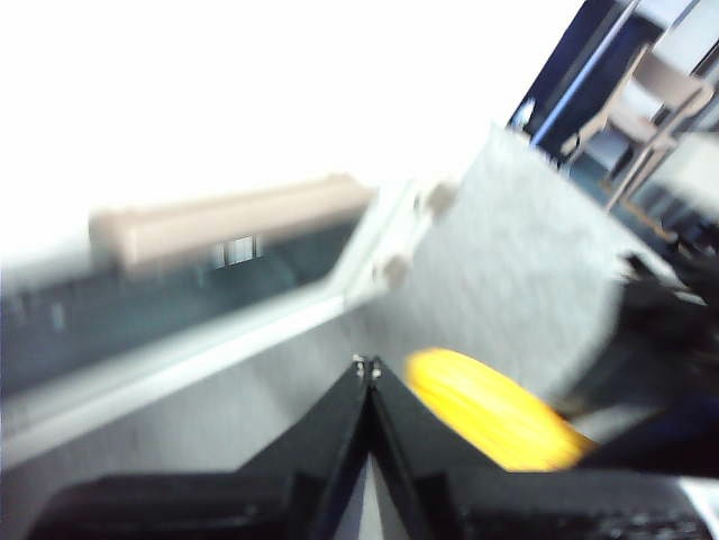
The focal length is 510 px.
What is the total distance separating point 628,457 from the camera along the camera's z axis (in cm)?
22.1

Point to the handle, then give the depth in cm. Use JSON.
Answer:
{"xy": [225, 219], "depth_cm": 19.9}

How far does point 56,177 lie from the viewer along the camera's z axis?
0.549ft

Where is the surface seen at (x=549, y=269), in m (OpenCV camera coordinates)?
(0.242, -0.002, 0.680)

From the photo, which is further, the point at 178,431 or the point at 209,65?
the point at 178,431

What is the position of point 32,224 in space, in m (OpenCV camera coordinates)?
(-0.110, -0.015, 0.169)

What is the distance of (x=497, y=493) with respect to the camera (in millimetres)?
54

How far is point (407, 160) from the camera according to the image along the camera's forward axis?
1.030 feet

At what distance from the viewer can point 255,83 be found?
0.220 meters

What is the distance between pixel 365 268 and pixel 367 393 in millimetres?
306

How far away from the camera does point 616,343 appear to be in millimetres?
250

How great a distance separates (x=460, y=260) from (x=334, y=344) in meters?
0.231

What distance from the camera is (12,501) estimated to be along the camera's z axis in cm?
27.5

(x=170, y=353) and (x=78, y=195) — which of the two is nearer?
(x=78, y=195)

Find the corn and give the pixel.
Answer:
(488,411)

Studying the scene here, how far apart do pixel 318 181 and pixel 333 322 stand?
226 millimetres

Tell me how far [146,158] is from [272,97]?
0.066 metres

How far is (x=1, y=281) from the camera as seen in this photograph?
0.185m

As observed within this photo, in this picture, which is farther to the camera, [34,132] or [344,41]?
[344,41]
